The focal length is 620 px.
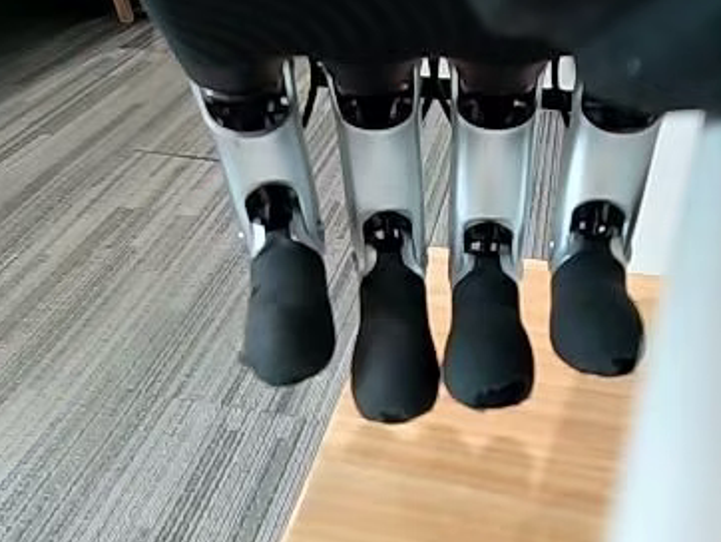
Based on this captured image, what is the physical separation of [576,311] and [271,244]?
6.0 centimetres

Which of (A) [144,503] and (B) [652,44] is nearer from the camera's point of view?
(B) [652,44]

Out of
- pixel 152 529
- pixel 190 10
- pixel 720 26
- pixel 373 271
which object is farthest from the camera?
pixel 152 529

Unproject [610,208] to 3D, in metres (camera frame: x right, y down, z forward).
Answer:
(0.052, -0.013, 0.124)

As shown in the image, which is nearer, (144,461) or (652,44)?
(652,44)

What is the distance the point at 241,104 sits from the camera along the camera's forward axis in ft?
0.370

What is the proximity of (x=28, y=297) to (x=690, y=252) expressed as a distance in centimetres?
128.0

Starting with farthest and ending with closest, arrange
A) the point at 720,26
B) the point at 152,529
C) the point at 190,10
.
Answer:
the point at 152,529 > the point at 190,10 > the point at 720,26

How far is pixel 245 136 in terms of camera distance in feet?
0.385

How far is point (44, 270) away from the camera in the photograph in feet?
4.076

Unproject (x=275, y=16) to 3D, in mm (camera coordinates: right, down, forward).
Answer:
(-8, -26, 69)

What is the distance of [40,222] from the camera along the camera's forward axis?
4.447 ft

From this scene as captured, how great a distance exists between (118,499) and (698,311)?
89.6 cm

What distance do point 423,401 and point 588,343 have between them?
0.111ft

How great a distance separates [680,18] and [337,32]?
35 millimetres

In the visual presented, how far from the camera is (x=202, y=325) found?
1090 mm

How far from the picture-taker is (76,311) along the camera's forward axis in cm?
114.7

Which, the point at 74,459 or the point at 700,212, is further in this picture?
the point at 74,459

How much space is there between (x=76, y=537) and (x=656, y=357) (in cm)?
87.8

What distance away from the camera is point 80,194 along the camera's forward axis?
141.1cm

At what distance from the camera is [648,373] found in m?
0.057

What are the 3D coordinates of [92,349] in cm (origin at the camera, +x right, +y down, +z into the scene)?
(-42.3, 13.0, 107.0)

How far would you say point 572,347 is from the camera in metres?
0.114
